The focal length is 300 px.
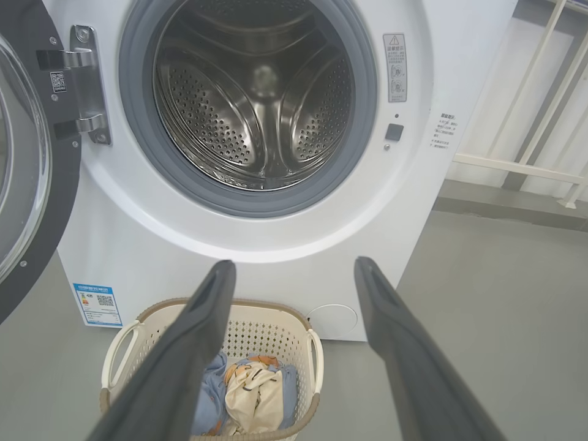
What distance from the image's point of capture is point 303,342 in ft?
1.626

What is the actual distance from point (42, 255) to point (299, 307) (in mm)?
379

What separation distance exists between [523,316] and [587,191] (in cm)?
104.6

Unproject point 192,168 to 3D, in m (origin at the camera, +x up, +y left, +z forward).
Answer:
(0.074, 0.144, 0.429)

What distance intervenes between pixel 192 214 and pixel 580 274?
1275 mm

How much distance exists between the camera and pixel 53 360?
0.509m

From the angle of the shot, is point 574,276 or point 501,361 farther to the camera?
point 574,276

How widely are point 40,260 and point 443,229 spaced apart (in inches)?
46.07

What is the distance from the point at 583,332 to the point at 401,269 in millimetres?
656

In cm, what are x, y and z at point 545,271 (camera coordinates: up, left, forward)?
(-17.2, -84.6, 98.1)

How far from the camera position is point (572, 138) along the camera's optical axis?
1.201 m

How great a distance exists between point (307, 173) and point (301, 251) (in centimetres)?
12.8

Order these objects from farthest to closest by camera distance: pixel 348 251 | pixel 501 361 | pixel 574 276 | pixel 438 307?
1. pixel 574 276
2. pixel 438 307
3. pixel 501 361
4. pixel 348 251

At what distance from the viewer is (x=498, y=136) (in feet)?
3.966

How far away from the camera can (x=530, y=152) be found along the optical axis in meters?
1.283

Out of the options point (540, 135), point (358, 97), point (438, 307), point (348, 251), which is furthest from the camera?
point (540, 135)

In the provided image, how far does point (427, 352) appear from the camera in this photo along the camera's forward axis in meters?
0.069

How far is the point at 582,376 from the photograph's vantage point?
24.90 inches

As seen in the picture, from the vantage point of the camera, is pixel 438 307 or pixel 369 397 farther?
pixel 438 307

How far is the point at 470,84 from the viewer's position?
0.358 metres

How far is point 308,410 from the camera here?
1.252 feet

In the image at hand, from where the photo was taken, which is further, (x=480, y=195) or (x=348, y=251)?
(x=480, y=195)

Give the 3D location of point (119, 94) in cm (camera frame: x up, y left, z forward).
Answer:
(15.1, 21.0, 36.1)
